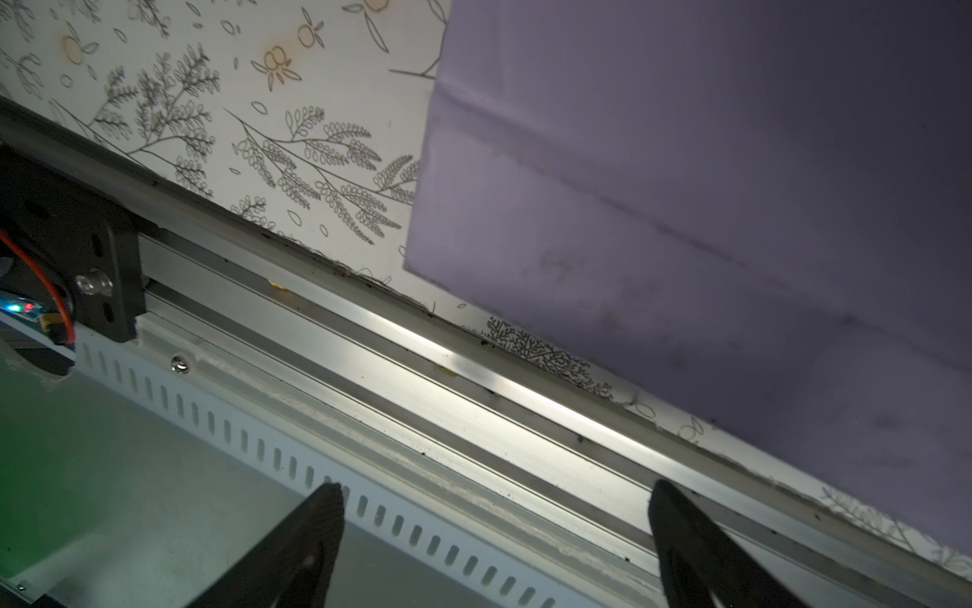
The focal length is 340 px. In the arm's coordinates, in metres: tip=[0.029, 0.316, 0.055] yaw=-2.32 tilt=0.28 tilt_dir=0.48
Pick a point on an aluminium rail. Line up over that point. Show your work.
Aluminium rail: pixel (420, 368)
Where the gripper would land: (523, 397)
Gap right in the image: about -0.047 m
Gap up in the image: about 0.005 m
Image right, in the arm's axes = (cos(yaw), sin(yaw)) = (cos(-2.32), sin(-2.32)) = (-0.681, -0.732)
Image up, in the arm's axes = (-sin(yaw), cos(yaw)) = (0.732, -0.681)
Move = gap right * image right + gap up * image up = -0.047 * (-0.681, -0.732) + 0.005 * (0.732, -0.681) = (0.036, 0.031) m
Goal = tip + move = (0.029, 0.316) + (0.036, 0.031) = (0.065, 0.347) m
Distance to move = sqrt(0.036^2 + 0.031^2) = 0.048 m
Lined up before the move (within 0.02 m)? 0.048 >= 0.02, so no
